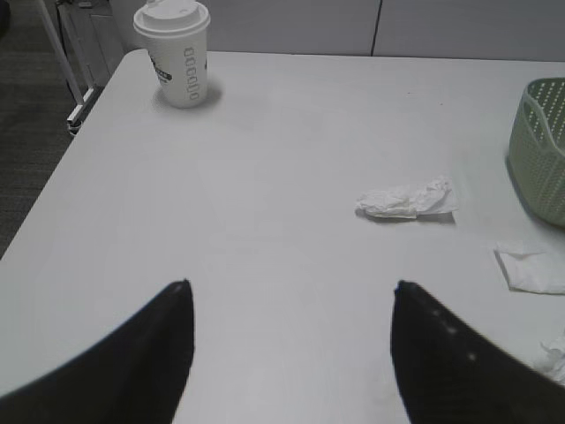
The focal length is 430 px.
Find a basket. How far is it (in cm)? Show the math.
Location: (536, 158)
Endpoints: (537, 80), (537, 215)
Apparent size = 215 - 80 = 135 px
Real size: about 14.7 cm
Distance = focal length * real size / apparent size = 430 * 14.7 / 135 = 46.8 cm
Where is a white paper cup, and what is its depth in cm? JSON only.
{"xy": [171, 26], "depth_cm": 49.6}
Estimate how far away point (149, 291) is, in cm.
39.4
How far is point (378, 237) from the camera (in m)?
0.443
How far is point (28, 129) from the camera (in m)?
1.655
